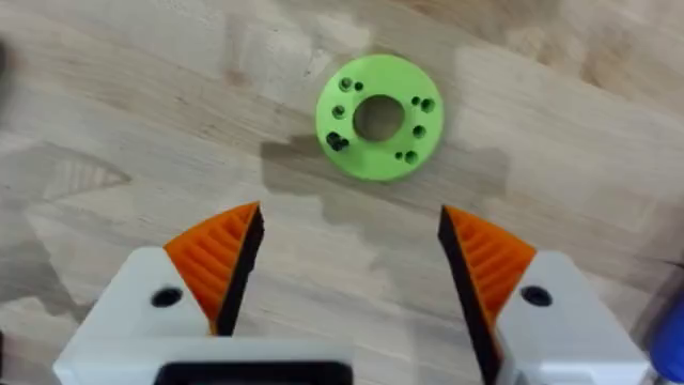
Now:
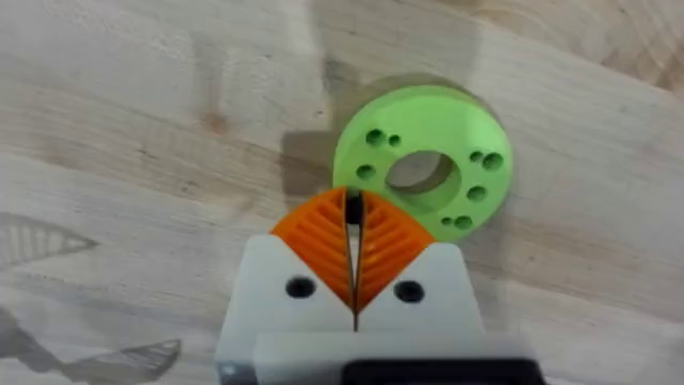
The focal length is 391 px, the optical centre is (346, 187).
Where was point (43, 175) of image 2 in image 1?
[102, 116]
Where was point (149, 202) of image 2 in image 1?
[177, 142]
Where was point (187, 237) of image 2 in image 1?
[202, 175]
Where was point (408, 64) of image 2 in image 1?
[370, 40]
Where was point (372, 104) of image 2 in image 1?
[345, 65]
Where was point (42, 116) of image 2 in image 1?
[112, 68]
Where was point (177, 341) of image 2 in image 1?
hidden
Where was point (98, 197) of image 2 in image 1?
[140, 136]
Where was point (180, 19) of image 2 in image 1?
[219, 3]
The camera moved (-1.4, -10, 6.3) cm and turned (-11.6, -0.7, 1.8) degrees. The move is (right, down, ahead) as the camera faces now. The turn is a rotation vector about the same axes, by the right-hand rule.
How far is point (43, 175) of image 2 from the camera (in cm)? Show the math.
Same point in image 1: (102, 116)
Lens distortion: small
Corrected for the turn = (102, 116) rotated by (11.6, 0.7, -1.8) degrees = (91, 39)
Parallax in y = 39 − 175 = -136 px
Pixels from centre = 39 − 187 = -148 px
Depth = (focal length × move down − pixels from centre × move ahead) / parallax = (391 × (-10) − (-148) × 6.3) / (-136) = (-3910 − (-932.4)) / (-136) = -2977.6 / (-136) = 21.9 cm
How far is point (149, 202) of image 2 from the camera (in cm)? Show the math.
Same point in image 1: (177, 142)
Lens distortion: small
Corrected for the turn = (177, 142) rotated by (11.6, 0.7, -1.8) degrees = (173, 65)
Parallax in y = 65 − 202 = -137 px
Pixels from centre = 65 − 187 = -122 px
Depth = (focal length × move down − pixels from centre × move ahead) / parallax = (391 × (-10) − (-122) × 6.3) / (-137) = (-3910 − (-768.6)) / (-137) = -3141.4 / (-137) = 22.9 cm
